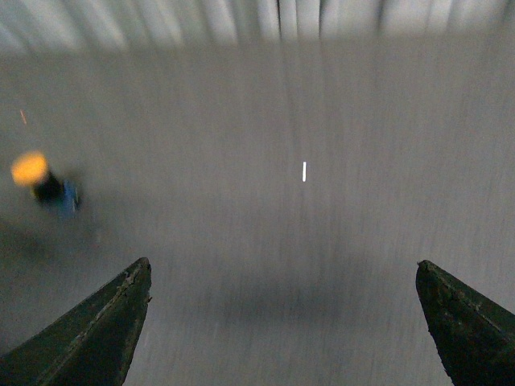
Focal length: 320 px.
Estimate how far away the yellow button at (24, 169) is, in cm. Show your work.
Actual span ≈ 3.6 cm
Endpoints: (12, 173), (46, 164)
Span in pixels = √((46 - 12)² + (173 - 164)²) = 35 px
Depth = focal length · actual span / span in pixels = 320 · 3.6 / 35 = 32.9 cm
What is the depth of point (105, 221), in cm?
36.8
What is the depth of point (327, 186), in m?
0.352
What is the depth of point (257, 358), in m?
0.255
